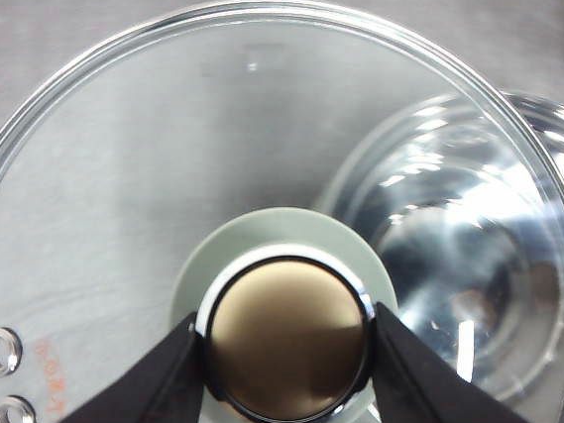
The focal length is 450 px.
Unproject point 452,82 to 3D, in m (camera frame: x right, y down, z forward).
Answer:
(0.067, -0.051, 0.176)

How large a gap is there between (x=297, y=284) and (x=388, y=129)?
188 millimetres

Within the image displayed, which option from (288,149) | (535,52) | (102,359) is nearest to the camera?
(102,359)

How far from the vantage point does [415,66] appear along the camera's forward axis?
17.5 cm

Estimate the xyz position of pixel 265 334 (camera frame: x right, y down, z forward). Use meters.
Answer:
(-0.004, 0.029, 0.107)

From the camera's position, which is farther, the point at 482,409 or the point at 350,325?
the point at 350,325

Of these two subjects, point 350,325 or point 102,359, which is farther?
point 102,359

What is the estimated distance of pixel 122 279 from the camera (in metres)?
0.40

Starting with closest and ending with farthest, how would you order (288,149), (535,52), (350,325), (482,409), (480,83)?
(482,409), (350,325), (480,83), (288,149), (535,52)

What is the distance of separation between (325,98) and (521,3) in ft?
0.81

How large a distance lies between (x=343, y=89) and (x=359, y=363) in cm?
37.9

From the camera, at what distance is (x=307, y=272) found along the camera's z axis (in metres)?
0.11

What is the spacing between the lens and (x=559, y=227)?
173mm

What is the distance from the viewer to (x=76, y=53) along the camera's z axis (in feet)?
1.47

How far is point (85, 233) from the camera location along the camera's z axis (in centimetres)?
40.8

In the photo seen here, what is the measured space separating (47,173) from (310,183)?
0.24 meters

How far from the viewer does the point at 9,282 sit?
396 mm

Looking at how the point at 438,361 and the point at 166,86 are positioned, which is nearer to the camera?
the point at 438,361

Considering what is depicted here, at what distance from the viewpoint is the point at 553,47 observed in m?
0.47

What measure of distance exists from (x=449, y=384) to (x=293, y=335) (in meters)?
0.04

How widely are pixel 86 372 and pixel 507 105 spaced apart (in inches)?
14.56

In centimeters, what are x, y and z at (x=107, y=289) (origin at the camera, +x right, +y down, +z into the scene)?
(-15.2, 6.8, 39.8)

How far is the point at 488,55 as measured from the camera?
46.6 centimetres
